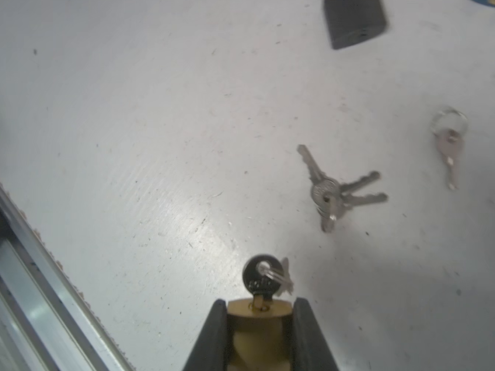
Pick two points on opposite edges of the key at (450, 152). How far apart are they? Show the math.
True size ~ 3.1 cm
Opposite edges: (450, 129), (450, 189)
Apparent size = 189 - 129 = 60 px
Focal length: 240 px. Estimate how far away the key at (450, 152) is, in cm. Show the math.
Depth = focal length * true size / apparent size = 240 * 3.1 / 60 = 12.4 cm
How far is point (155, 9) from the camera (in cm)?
18.9
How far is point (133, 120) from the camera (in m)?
0.183
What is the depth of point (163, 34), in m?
0.185
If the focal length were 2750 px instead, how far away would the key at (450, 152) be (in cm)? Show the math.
Depth = focal length * true size / apparent size = 2750 * 3.1 / 60 = 142.1 cm
